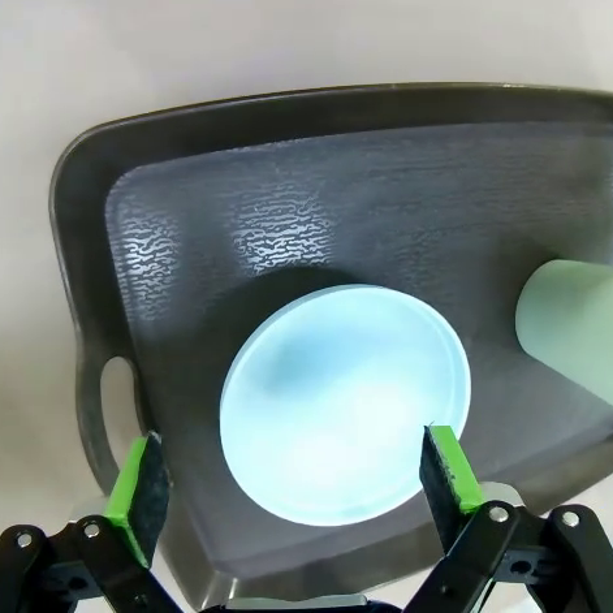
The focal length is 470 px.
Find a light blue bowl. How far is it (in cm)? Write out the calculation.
Pixel: (333, 388)
Edge pixels: (263, 508), (418, 300)
Span in pixels = sqrt((418 - 263)**2 + (508 - 300)**2) = 259 px
Actual span ~ 11.2 cm
Distance = focal length * actual span / span in pixels = 470 * 11.2 / 259 = 20.3 cm
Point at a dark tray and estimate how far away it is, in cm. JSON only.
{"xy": [203, 215], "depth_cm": 21.2}
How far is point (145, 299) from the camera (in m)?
0.21
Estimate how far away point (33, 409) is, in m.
0.21
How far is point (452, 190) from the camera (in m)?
0.25
